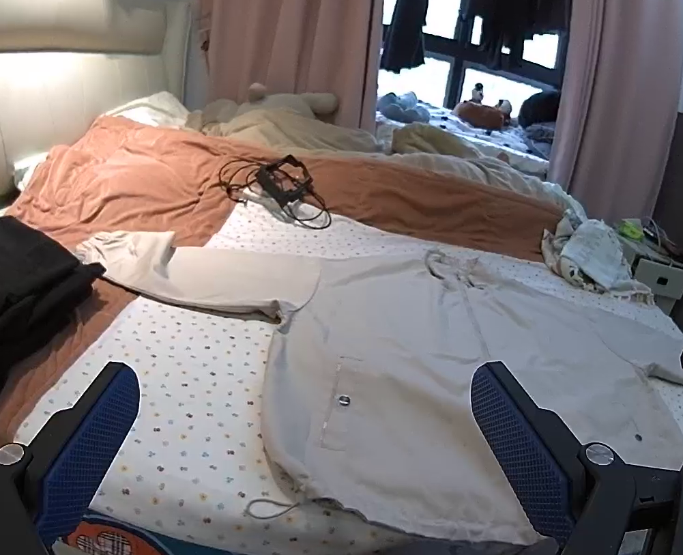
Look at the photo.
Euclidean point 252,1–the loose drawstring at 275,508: 1.94 metres
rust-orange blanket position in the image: 136,180
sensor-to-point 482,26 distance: 2.15 metres
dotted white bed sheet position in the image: 190,385
